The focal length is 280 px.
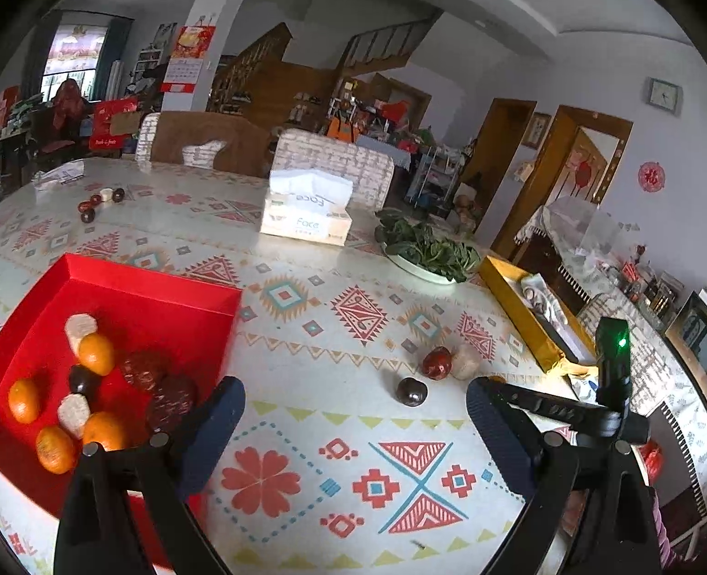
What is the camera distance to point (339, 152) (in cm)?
85.6

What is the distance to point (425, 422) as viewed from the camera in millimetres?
234

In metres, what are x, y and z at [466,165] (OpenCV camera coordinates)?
(1.605, -1.758, 3.548)

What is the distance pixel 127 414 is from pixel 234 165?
0.83m

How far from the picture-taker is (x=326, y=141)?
0.83 m

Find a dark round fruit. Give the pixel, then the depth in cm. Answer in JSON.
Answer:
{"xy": [412, 391], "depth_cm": 23.6}

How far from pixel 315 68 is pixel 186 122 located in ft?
12.60

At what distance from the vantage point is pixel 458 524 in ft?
0.50

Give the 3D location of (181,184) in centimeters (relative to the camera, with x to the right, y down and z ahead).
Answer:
(-36.0, -21.9, 48.4)

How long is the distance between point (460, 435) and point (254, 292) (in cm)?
26.5

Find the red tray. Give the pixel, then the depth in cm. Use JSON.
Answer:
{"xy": [143, 288], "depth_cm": 22.3}

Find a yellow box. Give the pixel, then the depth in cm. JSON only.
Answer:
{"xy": [523, 311], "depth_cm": 43.4}

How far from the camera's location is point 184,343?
8.39 inches

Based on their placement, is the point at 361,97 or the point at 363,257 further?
the point at 361,97

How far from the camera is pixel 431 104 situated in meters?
3.88

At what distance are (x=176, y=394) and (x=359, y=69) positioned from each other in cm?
496.1

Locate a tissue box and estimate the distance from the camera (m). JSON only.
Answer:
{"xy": [308, 214], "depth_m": 0.409}

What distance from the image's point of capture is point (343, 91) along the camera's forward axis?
2.40 meters

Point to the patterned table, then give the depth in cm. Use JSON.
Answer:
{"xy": [312, 246], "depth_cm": 43.1}

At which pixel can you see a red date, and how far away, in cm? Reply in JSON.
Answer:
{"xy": [437, 362], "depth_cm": 27.6}

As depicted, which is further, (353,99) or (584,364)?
(353,99)

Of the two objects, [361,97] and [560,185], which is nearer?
[560,185]

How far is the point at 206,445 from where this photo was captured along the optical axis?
6.9cm
